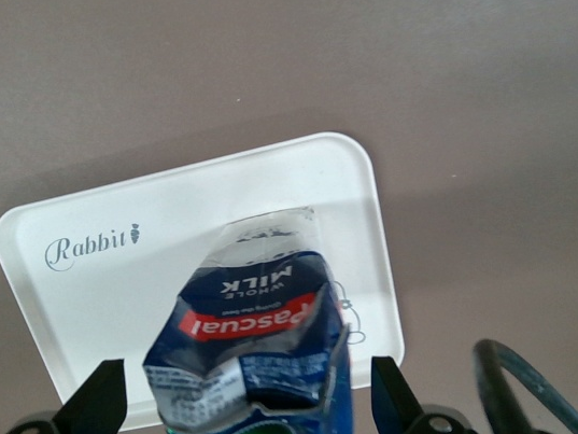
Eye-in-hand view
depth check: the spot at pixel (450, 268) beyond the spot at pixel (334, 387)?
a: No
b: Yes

b

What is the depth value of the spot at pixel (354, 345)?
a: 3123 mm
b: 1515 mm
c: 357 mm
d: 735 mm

c

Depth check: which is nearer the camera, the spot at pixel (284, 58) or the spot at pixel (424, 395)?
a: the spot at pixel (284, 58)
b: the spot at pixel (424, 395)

a

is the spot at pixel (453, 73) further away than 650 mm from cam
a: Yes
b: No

b

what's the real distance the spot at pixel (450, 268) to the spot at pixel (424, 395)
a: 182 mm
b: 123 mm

b

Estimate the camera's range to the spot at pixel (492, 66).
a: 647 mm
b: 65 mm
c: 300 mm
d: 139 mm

c

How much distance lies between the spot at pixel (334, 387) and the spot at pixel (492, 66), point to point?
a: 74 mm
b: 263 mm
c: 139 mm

b

